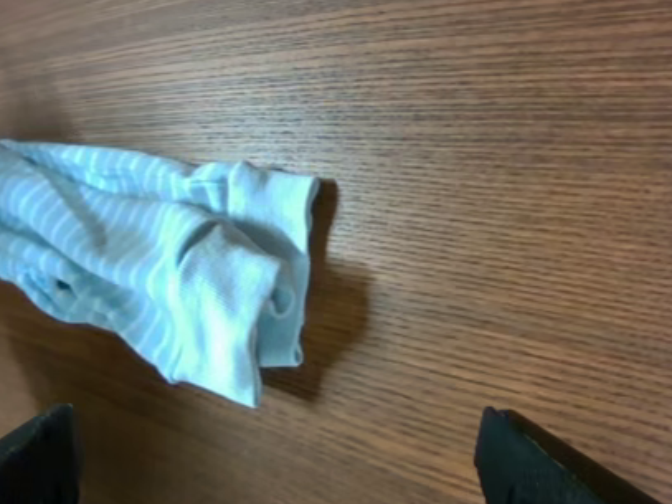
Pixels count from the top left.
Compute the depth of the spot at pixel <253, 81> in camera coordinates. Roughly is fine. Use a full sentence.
In this image, the depth of the spot at pixel <253, 81> is roughly 21 cm.
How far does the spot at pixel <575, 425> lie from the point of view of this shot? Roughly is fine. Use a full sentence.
The estimated depth of the spot at pixel <575, 425> from the camera is 15 cm.
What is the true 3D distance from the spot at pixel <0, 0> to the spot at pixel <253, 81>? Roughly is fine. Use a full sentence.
As the crow flies, the spot at pixel <0, 0> to the spot at pixel <253, 81> is 21 cm.
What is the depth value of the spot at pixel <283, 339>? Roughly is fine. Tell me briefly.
The spot at pixel <283, 339> sits 18 cm from the camera.
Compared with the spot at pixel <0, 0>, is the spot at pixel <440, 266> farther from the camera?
no
